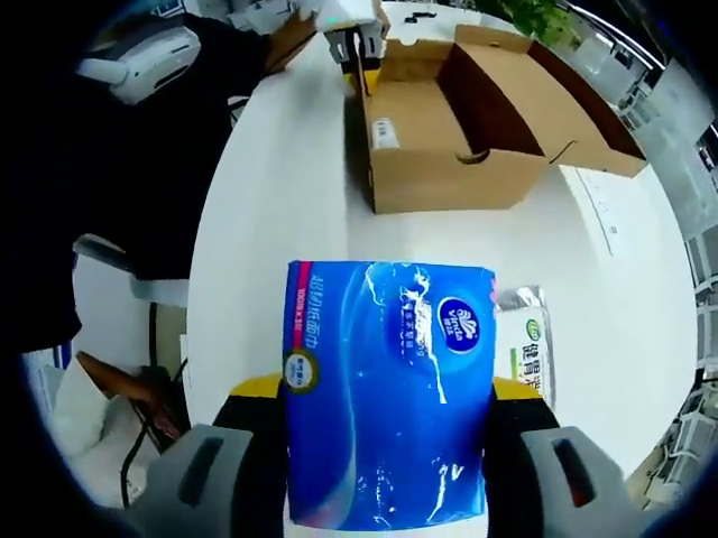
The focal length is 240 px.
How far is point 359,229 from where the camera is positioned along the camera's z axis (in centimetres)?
23.6

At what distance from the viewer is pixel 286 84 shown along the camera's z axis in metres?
0.340

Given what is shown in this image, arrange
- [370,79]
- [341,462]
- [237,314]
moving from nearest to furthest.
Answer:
[341,462] < [237,314] < [370,79]

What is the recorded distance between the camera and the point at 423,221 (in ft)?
0.772

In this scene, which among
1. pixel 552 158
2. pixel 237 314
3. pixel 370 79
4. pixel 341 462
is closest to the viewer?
pixel 341 462

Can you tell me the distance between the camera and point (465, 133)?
0.887ft

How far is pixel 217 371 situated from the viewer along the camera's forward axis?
199 millimetres

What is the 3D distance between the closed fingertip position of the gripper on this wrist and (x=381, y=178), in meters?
0.147

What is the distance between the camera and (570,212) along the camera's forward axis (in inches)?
9.23

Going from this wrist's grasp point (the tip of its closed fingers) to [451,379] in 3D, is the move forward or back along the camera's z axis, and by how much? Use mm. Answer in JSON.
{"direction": "back", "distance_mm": 56}

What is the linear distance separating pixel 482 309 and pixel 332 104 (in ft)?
1.225

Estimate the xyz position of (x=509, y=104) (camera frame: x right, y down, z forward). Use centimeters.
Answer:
(14.5, -18.1, 17.6)

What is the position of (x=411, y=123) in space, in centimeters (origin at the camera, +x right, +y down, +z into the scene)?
(5.0, -20.6, 27.8)

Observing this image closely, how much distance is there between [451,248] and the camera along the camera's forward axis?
226mm

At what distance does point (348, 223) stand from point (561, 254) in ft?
0.826

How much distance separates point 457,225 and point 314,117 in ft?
0.868

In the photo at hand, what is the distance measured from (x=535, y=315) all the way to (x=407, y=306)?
0.509 feet

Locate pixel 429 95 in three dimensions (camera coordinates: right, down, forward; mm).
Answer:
(88, -288, 299)

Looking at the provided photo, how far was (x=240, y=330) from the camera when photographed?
211 millimetres

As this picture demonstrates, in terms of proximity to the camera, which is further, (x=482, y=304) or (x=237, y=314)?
(x=237, y=314)

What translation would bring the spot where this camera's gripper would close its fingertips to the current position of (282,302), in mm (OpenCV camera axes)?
(-102, -27, 90)

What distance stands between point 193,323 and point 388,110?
0.386m

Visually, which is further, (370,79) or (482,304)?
(370,79)

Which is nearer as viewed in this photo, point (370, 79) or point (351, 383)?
point (351, 383)

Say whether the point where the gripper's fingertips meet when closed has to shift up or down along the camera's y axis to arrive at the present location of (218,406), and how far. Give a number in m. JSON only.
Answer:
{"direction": "down", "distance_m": 0.091}

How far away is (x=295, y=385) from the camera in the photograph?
2.86 inches
